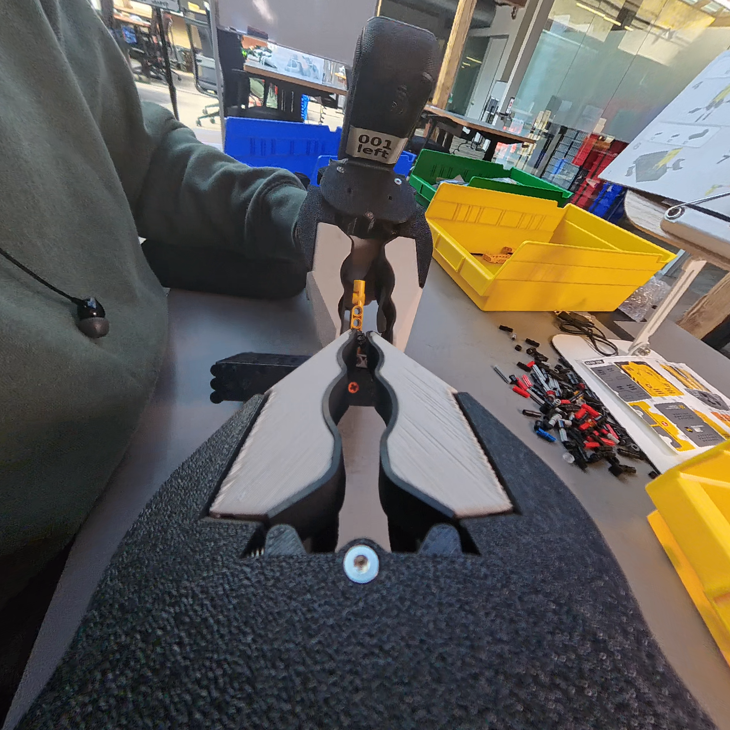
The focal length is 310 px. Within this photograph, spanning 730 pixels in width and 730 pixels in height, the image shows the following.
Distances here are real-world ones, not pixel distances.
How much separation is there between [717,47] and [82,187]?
18.295 feet

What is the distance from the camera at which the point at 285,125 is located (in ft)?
1.929

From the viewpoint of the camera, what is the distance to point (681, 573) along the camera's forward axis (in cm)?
20.3

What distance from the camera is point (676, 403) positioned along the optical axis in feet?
1.074

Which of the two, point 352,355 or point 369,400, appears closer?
point 352,355

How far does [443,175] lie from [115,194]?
0.736 m

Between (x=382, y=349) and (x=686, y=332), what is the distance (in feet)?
2.135

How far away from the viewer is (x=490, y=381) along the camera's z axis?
31.5 cm

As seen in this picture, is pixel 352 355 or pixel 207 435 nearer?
pixel 352 355

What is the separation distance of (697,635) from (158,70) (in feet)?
22.468

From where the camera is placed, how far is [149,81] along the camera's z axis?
4.346 m

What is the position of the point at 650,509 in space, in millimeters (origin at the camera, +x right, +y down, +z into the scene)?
(221, 112, 240)

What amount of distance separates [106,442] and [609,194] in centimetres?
560.9

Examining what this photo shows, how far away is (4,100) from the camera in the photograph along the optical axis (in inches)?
6.29

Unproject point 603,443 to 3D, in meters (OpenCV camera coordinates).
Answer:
(0.211, 0.069, 0.275)

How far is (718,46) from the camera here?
3069mm

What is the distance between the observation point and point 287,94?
2526mm

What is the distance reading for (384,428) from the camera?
0.246m

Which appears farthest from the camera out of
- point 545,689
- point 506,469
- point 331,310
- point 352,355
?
point 331,310

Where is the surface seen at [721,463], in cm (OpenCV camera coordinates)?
(22.2, 6.1, 19.3)

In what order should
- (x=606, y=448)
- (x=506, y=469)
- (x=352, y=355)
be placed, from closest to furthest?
(x=506, y=469)
(x=352, y=355)
(x=606, y=448)

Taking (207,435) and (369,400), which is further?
(207,435)

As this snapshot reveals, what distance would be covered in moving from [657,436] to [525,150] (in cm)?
623.0
